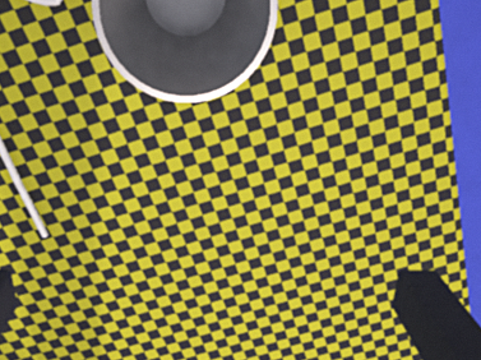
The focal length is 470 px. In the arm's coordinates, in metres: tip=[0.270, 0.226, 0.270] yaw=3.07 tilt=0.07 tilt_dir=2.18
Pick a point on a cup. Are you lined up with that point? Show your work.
Cup: pixel (184, 4)
Going straight down, the gripper lands at: (192, 72)
Gap right in the image ≈ -0.004 m
Gap up in the image ≈ 0.028 m
Image right, in the arm's axes = (cos(yaw), sin(yaw)) = (cos(3.07), sin(3.07)) = (-0.997, 0.072)
Image up, in the arm's axes = (-sin(yaw), cos(yaw)) = (-0.072, -0.997)
Move = gap right * image right + gap up * image up = -0.004 * (-0.997, 0.072) + 0.028 * (-0.072, -0.997) = (0.002, -0.028) m
Target = tip + move = (0.270, 0.226) + (0.002, -0.028) = (0.272, 0.198) m
Distance to move = sqrt(0.002^2 + (-0.028)^2) = 0.028 m
Lined up (within 0.02 m)? 0.028 >= 0.02, so no
